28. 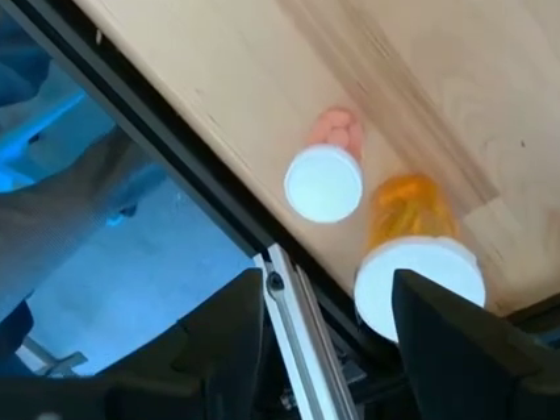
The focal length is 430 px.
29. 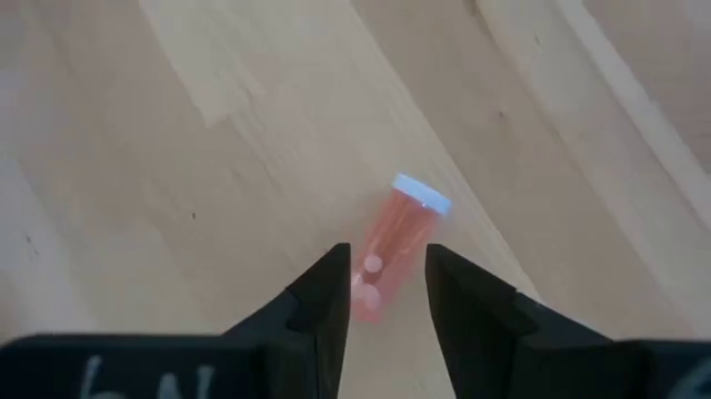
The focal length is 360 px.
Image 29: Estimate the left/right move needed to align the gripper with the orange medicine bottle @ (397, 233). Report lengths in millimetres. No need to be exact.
right by 9

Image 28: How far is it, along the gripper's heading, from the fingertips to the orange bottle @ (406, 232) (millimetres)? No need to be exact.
41

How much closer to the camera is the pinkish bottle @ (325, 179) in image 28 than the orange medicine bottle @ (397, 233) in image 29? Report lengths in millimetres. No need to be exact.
28

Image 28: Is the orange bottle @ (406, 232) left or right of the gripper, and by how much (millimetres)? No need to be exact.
right by 29

